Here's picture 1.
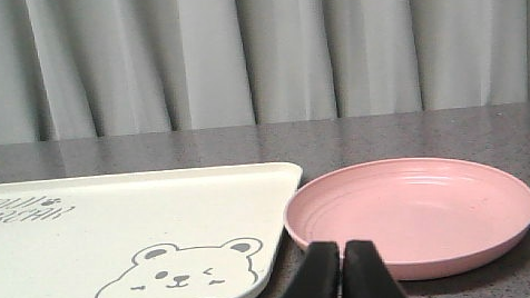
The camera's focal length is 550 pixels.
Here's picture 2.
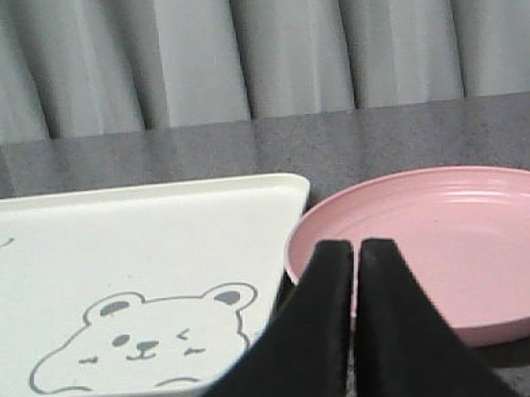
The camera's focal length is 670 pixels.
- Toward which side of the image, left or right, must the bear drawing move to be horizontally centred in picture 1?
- right
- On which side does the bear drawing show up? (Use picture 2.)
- left
